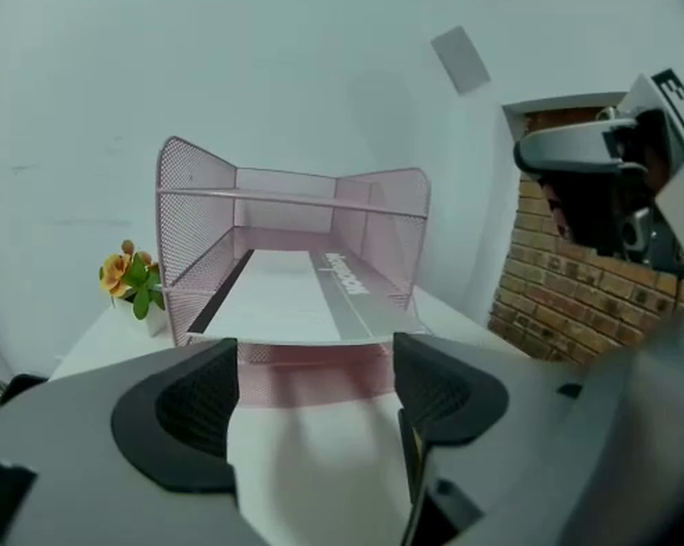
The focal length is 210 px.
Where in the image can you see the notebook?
(280,301)

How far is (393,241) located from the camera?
0.234 meters

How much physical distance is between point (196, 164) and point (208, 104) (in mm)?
335

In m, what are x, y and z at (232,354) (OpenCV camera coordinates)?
(-0.044, 0.035, 0.078)

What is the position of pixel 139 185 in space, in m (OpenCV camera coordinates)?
(-0.453, -0.185, 0.316)

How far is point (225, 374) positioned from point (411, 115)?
2.462 ft

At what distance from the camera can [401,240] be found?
219 mm

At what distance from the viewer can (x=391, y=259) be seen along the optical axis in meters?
0.237

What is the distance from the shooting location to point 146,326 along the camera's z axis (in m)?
0.242

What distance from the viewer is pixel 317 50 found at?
35.6 centimetres

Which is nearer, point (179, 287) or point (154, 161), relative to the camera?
point (179, 287)

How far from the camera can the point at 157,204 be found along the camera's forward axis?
4.35 inches

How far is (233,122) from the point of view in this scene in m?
0.357

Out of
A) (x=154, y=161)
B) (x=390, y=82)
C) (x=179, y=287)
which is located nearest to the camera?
(x=179, y=287)

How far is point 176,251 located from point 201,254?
0.068 metres

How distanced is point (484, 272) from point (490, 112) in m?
0.553

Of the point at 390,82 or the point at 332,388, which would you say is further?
the point at 390,82

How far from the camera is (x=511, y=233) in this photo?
69.4 cm

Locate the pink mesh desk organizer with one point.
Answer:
(189, 225)
